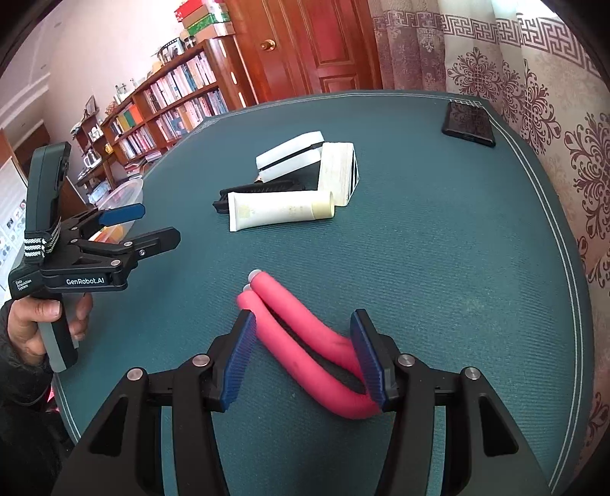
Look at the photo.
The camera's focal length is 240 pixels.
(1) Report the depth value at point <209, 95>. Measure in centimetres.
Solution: 104.6 centimetres
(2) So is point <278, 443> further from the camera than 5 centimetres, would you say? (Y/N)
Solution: Y
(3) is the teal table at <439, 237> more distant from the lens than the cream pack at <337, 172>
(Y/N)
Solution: N
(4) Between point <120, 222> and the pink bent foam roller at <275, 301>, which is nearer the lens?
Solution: the pink bent foam roller at <275, 301>
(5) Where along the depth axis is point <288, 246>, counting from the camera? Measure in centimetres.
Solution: 18.9 centimetres
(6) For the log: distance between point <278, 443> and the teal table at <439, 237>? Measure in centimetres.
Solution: 17.5 centimetres
